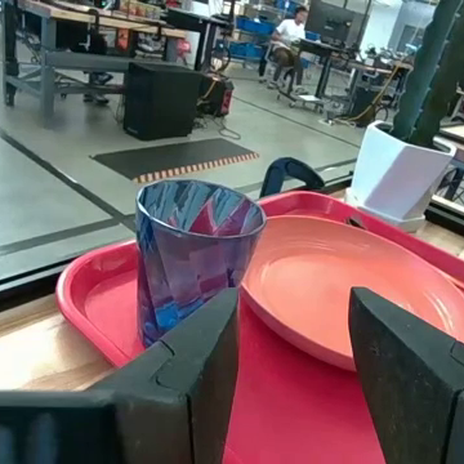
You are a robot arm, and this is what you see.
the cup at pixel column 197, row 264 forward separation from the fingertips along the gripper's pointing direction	5.8 in.
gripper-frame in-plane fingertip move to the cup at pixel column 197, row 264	Left: 2.0 in and down: 2.1 in.
